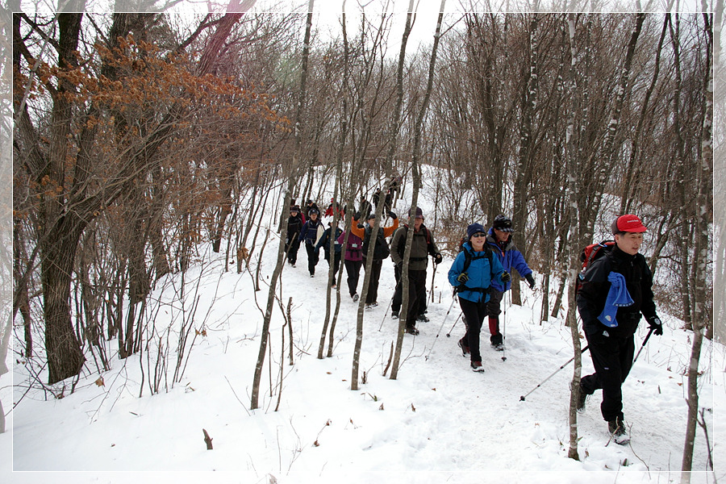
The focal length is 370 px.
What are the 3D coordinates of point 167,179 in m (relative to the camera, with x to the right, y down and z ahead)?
(-3.00, -0.96, 5.67)

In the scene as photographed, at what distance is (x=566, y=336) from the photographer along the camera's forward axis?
5.92 m

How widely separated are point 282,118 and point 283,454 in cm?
511

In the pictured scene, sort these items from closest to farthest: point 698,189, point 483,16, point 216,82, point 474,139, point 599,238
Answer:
point 698,189
point 216,82
point 483,16
point 474,139
point 599,238

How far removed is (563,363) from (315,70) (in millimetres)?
9803

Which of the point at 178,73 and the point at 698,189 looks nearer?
the point at 698,189

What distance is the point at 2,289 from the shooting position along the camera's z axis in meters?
8.82

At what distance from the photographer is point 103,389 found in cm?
461

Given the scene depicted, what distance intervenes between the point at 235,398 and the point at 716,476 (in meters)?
4.18

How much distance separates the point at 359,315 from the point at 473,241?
1821mm

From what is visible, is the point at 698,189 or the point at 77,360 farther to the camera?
the point at 77,360

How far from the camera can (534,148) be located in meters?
7.84

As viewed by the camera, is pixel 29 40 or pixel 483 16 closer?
pixel 29 40

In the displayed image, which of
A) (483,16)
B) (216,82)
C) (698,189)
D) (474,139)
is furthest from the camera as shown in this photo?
(474,139)

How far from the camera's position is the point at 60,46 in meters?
4.83

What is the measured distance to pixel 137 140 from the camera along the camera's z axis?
494 cm

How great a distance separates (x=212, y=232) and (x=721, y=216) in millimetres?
10650

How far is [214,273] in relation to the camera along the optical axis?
10.2 meters

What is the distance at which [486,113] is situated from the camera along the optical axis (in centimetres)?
786

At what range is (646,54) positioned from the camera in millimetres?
8320

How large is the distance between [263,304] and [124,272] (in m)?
2.73

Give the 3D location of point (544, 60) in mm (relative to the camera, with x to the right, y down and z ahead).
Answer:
(3451, -3451, 7035)

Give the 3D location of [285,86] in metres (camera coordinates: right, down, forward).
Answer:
(-2.41, -4.80, 11.41)
